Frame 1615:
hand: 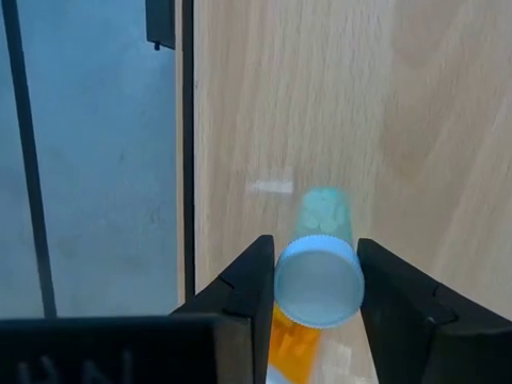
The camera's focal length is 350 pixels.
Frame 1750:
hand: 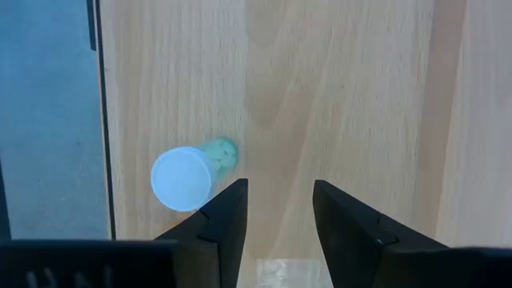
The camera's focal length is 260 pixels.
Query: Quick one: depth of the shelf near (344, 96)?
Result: around 6.0 inches
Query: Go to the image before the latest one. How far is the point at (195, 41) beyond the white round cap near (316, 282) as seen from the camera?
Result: around 3.3 inches
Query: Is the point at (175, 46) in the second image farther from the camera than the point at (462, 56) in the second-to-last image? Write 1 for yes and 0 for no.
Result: 1
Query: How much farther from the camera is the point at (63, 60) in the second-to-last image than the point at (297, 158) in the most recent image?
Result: 46.2 inches
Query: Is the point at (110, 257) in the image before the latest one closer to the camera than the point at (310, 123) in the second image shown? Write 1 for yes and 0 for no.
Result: 0
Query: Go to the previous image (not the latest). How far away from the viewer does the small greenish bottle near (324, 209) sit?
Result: around 6.1 inches
